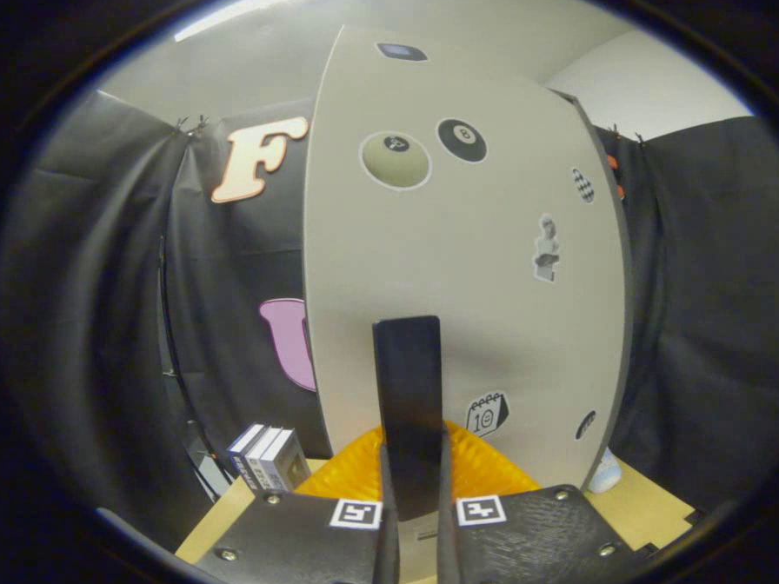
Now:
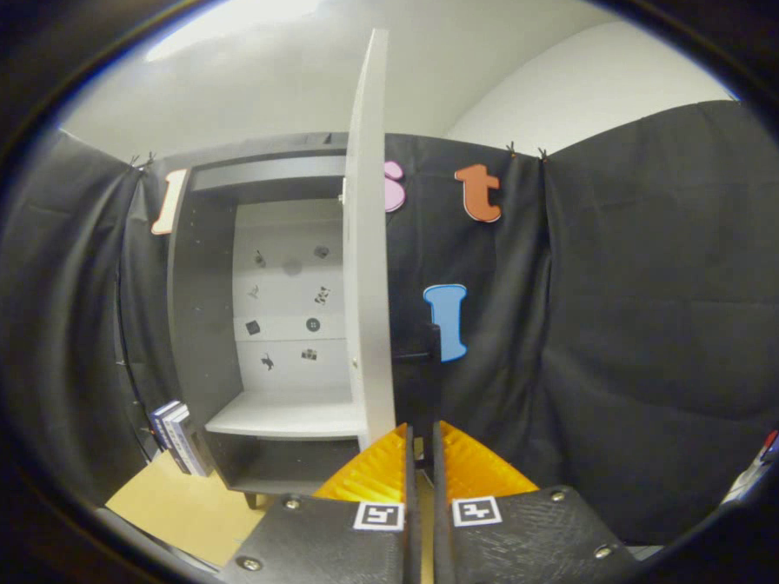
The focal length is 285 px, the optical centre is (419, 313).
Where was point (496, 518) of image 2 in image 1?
on the gripper
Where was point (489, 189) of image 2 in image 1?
[613, 170]
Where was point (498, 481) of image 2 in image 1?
on the gripper
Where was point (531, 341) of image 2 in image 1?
[652, 329]
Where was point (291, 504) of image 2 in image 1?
on the gripper
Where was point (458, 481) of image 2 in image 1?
on the gripper
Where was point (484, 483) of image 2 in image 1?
on the gripper
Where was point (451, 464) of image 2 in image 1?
on the gripper
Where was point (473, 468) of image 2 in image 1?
on the gripper
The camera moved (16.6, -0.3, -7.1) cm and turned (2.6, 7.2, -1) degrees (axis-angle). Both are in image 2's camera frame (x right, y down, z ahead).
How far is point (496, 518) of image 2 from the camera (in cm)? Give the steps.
Match in image 1: it moves with the camera, so can't triangulate
Estimated depth ≈ 5.8 cm
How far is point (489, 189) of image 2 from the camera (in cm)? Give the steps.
Match in image 1: (613, 170)
Lens distortion: too large to triangulate
Estimated depth ≈ 47.8 cm
